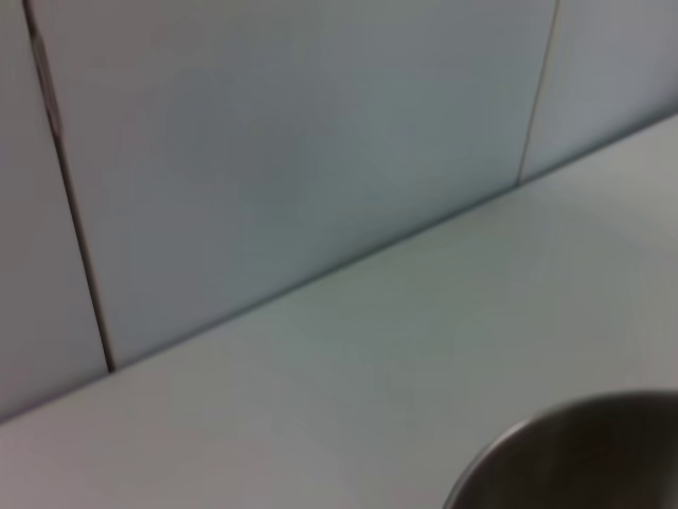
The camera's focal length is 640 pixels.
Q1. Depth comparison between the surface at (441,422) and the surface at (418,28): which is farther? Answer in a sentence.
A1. The surface at (418,28) sits farther back.

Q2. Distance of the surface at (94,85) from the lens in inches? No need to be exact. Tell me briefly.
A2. 12 inches from the camera.

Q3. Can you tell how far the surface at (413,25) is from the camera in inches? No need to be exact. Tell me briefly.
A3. Around 17 inches.

